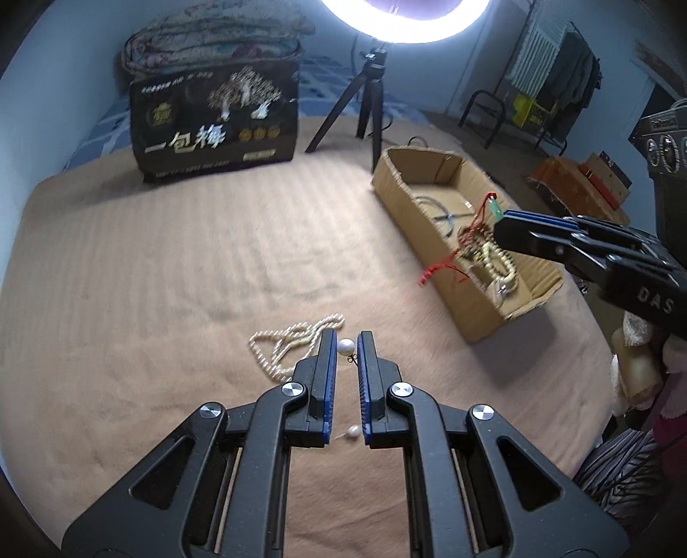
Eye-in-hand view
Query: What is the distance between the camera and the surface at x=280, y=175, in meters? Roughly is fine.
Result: Roughly 0.35 meters
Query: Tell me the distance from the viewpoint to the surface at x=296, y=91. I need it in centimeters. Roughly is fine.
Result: Roughly 30 centimeters
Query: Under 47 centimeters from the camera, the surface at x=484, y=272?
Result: Yes
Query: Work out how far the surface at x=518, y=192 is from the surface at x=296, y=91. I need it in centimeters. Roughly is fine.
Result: Roughly 149 centimeters
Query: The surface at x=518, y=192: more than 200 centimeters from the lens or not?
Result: No
